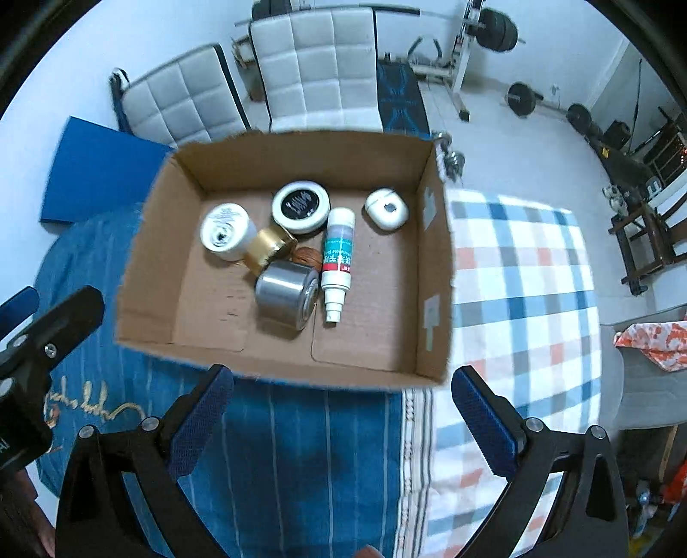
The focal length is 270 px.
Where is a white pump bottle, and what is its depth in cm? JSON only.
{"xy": [337, 261], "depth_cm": 29.4}
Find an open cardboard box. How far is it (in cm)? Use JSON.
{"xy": [150, 266], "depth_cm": 26.8}
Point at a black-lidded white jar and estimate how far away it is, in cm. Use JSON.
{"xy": [301, 206], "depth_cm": 32.0}
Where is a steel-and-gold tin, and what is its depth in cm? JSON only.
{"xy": [282, 286], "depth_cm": 25.8}
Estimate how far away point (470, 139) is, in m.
1.27
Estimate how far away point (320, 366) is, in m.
0.30
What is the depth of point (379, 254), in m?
0.33
